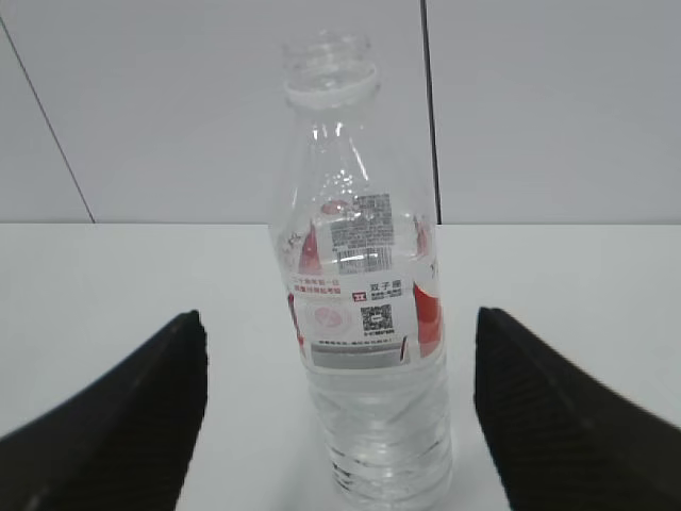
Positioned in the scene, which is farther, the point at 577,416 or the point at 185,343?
the point at 185,343

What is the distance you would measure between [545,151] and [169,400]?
39.6 cm

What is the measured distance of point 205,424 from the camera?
1.091 feet

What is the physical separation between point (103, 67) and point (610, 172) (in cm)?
46.0

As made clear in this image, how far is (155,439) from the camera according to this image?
8.9 cm

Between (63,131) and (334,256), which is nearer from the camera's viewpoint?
(334,256)

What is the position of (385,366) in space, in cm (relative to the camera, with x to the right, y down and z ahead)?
(1.7, 5.1, 20.4)

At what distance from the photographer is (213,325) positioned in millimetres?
418

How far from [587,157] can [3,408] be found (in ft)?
1.56

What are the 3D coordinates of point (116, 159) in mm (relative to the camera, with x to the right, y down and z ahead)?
(-241, -82, 559)

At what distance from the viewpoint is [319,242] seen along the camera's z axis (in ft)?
0.59

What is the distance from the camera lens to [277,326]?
40.4cm

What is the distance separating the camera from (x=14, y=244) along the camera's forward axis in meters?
0.60

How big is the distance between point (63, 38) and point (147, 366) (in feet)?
1.66

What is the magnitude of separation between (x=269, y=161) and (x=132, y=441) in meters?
0.44

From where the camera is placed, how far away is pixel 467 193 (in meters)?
0.47

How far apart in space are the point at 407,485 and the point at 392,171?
0.29 metres

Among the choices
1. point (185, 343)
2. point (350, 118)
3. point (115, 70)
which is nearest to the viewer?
point (185, 343)

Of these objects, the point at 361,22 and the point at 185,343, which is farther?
the point at 361,22

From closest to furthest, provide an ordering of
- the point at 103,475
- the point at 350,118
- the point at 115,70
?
the point at 103,475 → the point at 350,118 → the point at 115,70

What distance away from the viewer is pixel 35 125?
0.56 metres

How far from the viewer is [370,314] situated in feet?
0.63

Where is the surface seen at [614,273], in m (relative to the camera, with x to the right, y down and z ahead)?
(0.202, 0.028, 0.393)
